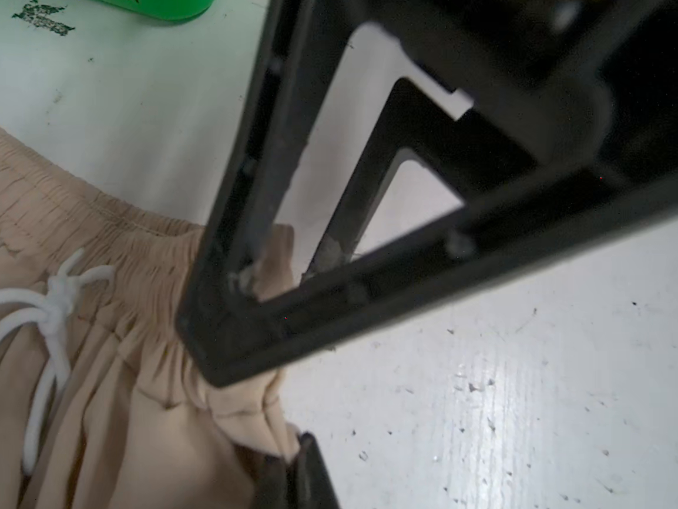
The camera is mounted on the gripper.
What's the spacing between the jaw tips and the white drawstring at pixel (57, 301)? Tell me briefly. roughly 0.126 m
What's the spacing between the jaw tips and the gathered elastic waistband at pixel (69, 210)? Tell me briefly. roughly 0.164 m
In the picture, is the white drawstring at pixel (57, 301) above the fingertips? yes
